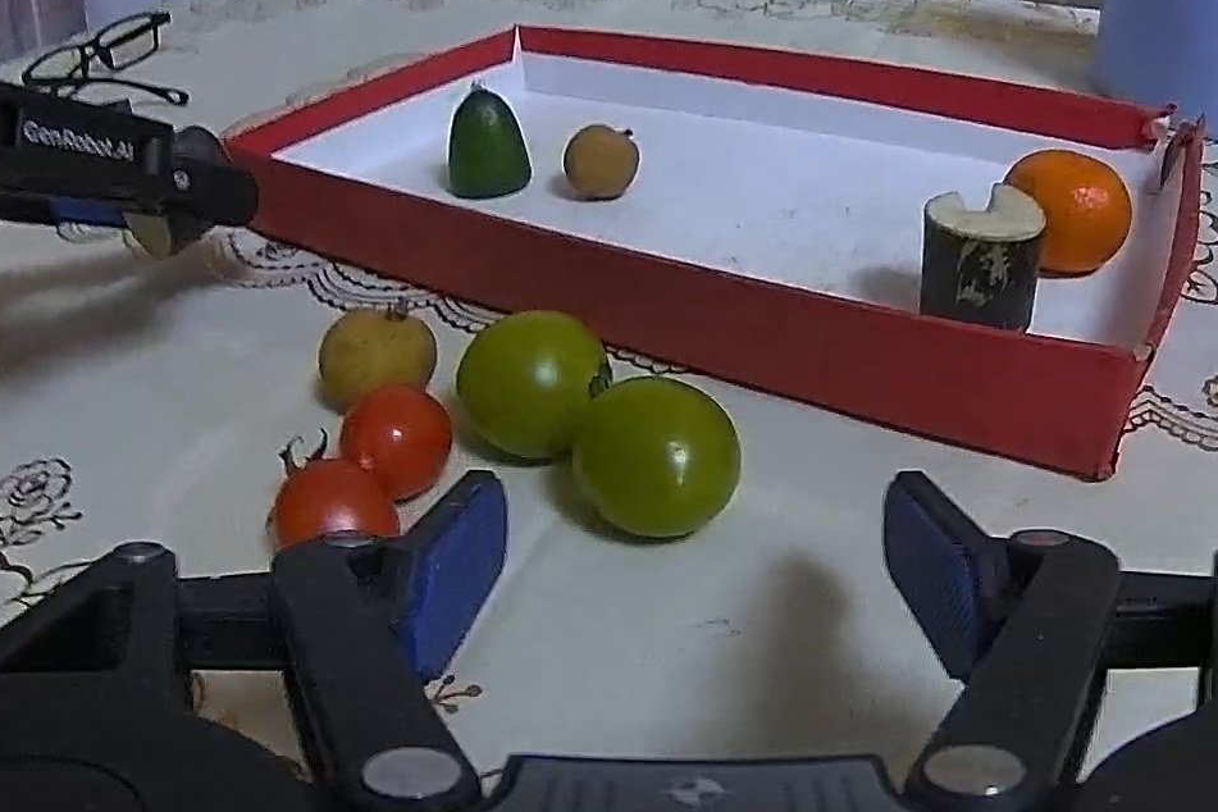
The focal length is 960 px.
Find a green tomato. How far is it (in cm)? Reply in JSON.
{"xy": [658, 451], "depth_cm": 18.4}
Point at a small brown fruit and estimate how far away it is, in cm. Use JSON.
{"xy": [602, 156], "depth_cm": 33.7}
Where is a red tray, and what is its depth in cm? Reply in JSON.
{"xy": [708, 295], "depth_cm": 23.2}
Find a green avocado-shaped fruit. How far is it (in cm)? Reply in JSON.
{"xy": [488, 151], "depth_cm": 34.3}
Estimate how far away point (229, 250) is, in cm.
32.2
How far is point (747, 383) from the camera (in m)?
0.242
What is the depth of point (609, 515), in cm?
18.8
